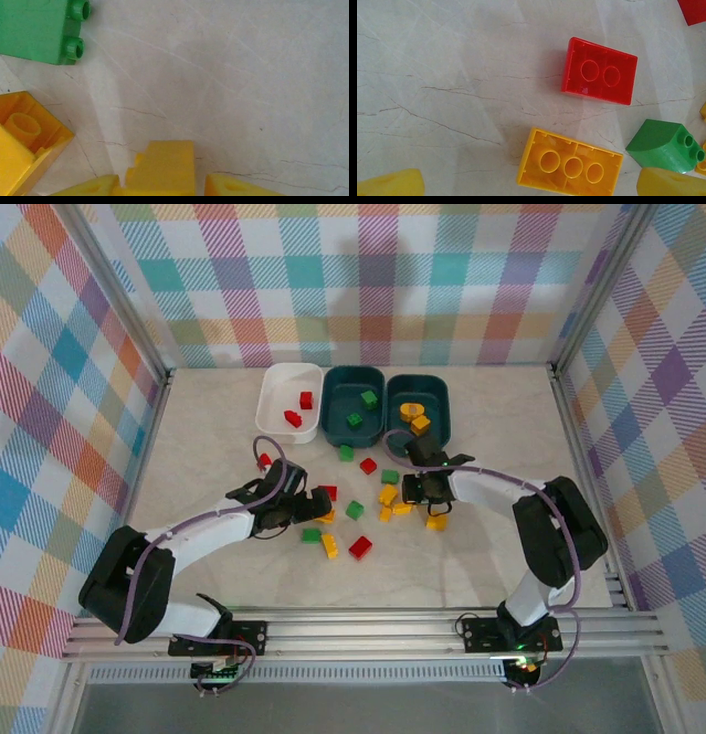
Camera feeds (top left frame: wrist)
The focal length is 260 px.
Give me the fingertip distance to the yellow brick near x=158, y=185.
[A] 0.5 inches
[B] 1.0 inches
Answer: B
